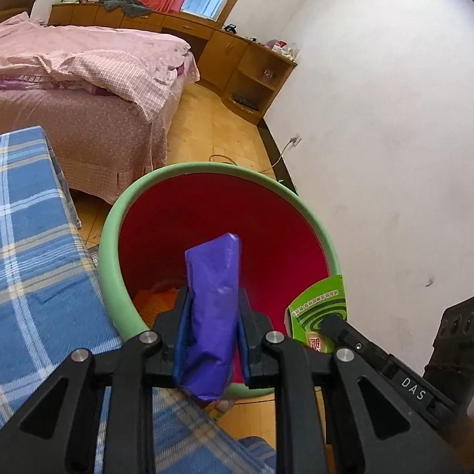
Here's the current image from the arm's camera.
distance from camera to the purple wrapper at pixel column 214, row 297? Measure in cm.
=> approximately 9.3cm
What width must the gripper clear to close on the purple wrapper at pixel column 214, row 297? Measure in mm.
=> approximately 20mm
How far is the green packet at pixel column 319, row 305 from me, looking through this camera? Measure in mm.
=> approximately 170mm
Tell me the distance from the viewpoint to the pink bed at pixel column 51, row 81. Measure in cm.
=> approximately 44.0cm
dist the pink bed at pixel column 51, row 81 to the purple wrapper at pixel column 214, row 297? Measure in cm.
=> approximately 78.1cm
